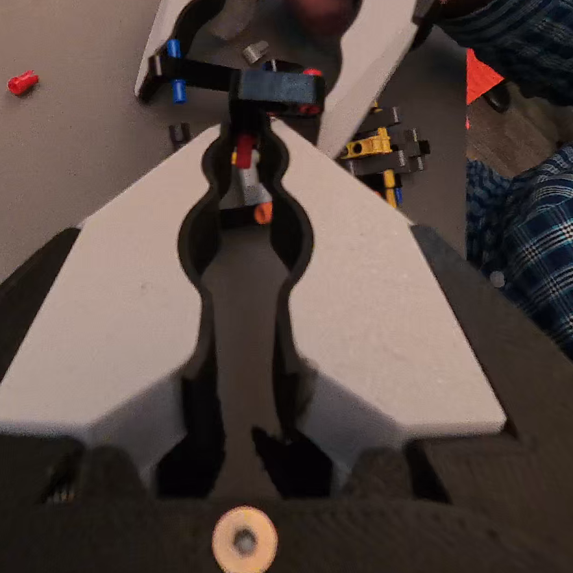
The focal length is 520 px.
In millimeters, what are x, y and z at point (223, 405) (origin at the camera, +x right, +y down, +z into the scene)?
(-23, 39, 196)

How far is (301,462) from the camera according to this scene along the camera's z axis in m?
0.210

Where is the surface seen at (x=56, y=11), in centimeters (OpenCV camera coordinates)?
(-9.0, -10.8, 18.2)

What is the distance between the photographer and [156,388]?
0.070 meters

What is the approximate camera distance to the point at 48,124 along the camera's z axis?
0.564 feet

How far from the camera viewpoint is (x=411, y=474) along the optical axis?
0.067 m

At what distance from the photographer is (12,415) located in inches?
2.62

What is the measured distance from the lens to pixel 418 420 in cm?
6.9

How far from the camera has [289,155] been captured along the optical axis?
0.112 meters

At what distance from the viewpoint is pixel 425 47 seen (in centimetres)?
38.0

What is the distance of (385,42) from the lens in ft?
0.561

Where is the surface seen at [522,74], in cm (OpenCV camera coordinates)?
(18.2, -16.5, 39.3)
